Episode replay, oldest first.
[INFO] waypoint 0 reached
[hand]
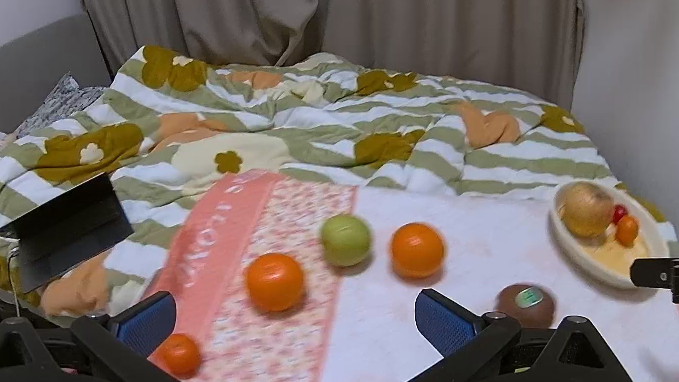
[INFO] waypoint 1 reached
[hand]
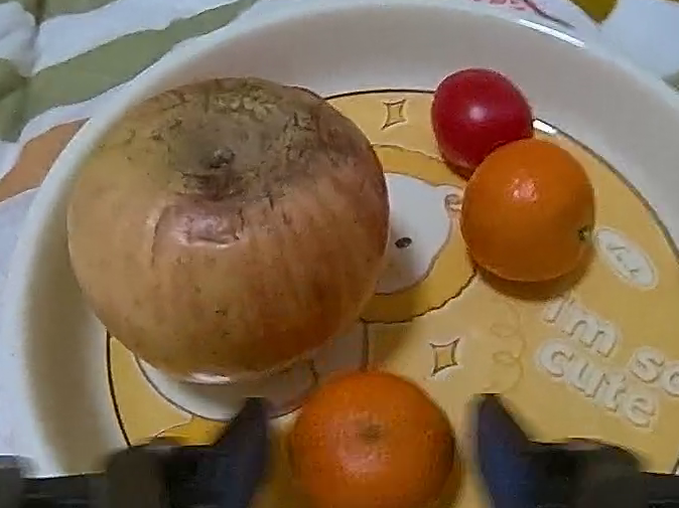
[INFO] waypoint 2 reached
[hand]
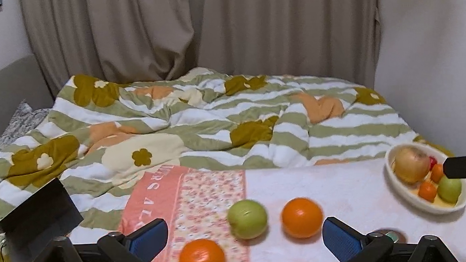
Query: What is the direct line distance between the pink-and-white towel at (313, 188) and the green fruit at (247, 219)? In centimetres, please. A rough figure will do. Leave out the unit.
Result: 15
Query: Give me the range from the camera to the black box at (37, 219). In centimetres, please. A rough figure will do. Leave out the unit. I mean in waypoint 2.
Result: 57
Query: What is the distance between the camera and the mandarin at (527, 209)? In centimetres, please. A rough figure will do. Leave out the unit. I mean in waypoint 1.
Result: 18
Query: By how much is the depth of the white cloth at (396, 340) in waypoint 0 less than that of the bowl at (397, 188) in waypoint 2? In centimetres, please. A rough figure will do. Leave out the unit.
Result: 7
